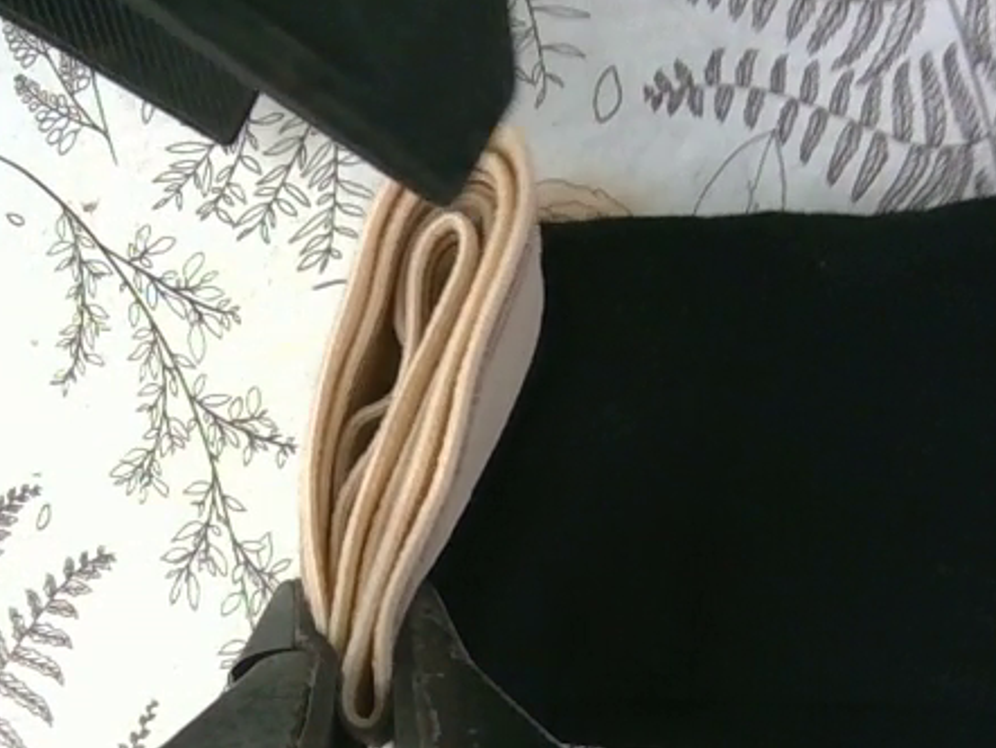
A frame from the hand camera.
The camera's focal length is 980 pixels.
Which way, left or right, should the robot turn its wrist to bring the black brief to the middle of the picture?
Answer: right
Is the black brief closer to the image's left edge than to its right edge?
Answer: no
